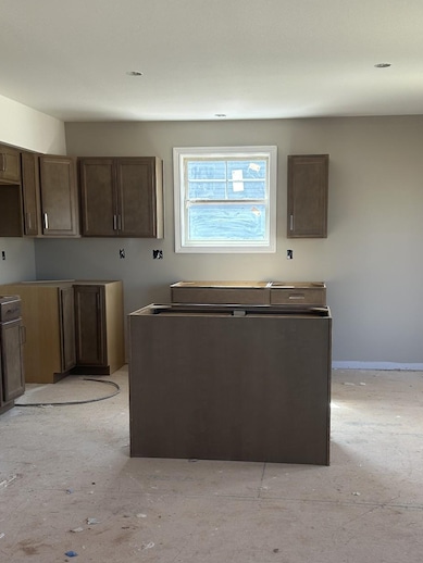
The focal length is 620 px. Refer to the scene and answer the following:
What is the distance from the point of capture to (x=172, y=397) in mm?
3844

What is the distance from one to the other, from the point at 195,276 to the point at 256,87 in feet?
7.41

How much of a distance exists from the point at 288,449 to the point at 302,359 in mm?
566

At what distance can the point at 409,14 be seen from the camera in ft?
11.3

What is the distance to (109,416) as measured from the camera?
4.84 metres

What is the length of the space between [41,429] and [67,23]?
8.84 ft

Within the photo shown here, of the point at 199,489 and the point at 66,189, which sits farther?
the point at 66,189

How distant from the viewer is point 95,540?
9.15 feet

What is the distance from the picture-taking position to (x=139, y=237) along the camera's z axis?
650 centimetres

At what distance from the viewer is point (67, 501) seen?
10.6 feet

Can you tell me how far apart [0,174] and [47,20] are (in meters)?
2.18

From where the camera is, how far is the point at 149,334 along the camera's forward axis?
3.84m

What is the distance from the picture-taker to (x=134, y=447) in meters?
3.91

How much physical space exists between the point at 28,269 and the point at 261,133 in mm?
2833

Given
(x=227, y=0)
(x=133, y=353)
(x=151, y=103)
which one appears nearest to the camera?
(x=227, y=0)

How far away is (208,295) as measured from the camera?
20.1 feet

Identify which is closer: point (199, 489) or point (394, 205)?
point (199, 489)

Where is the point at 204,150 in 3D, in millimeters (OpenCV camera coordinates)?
(-64, -1354, 6636)

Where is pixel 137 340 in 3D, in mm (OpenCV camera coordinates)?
(-457, 371, 3862)

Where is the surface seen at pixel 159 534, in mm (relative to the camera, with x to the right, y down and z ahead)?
(-246, 1186, 2844)

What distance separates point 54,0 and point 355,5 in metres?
1.53

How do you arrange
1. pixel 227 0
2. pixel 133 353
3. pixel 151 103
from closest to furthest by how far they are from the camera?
pixel 227 0
pixel 133 353
pixel 151 103

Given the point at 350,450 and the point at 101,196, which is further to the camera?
the point at 101,196
